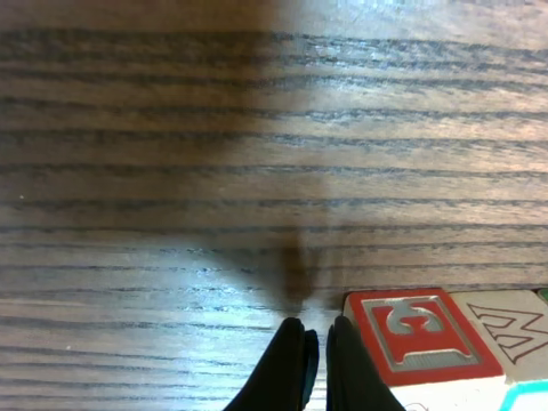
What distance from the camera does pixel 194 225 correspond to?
0.087m

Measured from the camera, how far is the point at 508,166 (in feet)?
0.284

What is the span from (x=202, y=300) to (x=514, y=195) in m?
0.085

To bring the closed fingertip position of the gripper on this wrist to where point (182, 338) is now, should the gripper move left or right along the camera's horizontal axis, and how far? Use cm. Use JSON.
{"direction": "left", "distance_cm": 3.2}

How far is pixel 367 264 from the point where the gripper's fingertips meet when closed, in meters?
0.025

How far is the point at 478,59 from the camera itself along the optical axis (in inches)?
2.93

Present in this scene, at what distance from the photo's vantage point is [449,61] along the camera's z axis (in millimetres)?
74

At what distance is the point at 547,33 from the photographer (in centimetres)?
7.3

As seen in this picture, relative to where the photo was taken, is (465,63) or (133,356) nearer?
(465,63)

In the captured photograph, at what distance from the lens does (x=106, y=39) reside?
0.225ft

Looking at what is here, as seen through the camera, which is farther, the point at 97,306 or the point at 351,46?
the point at 97,306

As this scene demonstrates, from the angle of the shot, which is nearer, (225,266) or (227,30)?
(227,30)

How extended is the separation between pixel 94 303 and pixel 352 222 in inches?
2.62

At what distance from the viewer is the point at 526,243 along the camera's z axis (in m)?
0.098

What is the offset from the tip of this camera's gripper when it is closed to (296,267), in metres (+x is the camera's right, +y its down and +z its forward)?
(-0.002, -0.018, 0.000)

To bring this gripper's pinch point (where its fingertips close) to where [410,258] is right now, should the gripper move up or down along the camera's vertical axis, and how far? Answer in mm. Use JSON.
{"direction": "up", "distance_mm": 20}

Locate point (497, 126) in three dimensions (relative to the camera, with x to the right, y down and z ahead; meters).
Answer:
(0.052, -0.018, 0.081)

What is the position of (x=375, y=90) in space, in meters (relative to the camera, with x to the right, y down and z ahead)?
(0.021, -0.024, 0.076)

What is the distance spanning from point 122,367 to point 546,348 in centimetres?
11.1

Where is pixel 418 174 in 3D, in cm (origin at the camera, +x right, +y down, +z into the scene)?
(3.4, -0.7, 8.6)

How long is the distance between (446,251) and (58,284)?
0.098 meters

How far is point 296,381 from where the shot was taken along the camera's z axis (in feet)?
0.208

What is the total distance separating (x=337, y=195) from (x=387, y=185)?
0.041 ft

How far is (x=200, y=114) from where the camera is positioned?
7.6 cm

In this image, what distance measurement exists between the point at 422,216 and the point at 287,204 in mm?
35
